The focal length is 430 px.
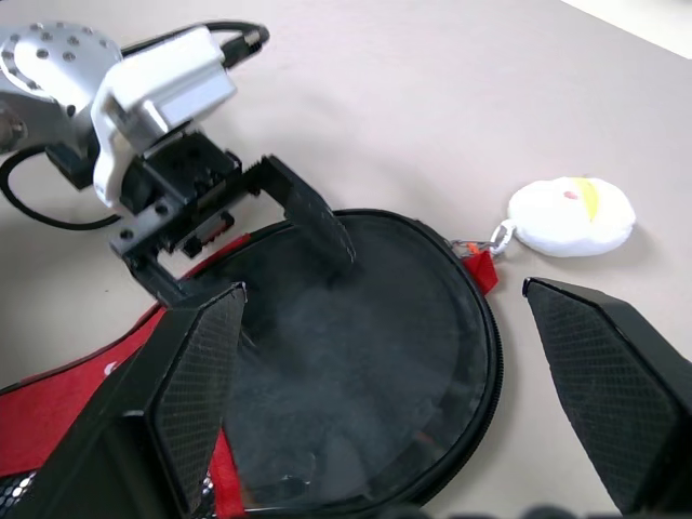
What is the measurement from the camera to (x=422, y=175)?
30.8 cm

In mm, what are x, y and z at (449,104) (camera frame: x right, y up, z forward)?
(90, 129, 355)

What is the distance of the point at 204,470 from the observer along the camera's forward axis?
7.6 cm

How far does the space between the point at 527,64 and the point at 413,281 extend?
0.265 m

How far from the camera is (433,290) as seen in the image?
243mm

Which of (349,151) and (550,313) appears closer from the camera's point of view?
(550,313)

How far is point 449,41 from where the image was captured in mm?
410

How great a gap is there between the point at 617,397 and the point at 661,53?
0.449m

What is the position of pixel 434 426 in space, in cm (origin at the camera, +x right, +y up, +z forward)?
(4.5, -8.1, 20.7)

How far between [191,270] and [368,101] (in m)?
0.207

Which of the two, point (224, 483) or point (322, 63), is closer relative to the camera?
point (224, 483)

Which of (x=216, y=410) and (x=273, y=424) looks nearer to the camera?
(x=216, y=410)

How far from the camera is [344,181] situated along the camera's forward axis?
309 mm

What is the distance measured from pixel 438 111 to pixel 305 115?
109 millimetres

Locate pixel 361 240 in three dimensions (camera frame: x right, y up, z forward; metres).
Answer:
(0.013, 0.012, 0.266)

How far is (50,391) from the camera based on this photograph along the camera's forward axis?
220 millimetres

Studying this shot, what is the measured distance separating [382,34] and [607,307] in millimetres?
415

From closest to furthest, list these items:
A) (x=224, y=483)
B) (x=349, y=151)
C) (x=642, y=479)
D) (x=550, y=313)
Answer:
(x=642, y=479) < (x=550, y=313) < (x=224, y=483) < (x=349, y=151)

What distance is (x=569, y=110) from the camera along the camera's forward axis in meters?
0.345

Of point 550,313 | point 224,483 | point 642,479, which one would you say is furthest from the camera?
point 224,483

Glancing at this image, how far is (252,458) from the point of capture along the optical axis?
0.206 metres

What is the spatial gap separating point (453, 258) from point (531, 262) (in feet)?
0.178

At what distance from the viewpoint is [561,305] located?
3.50 inches
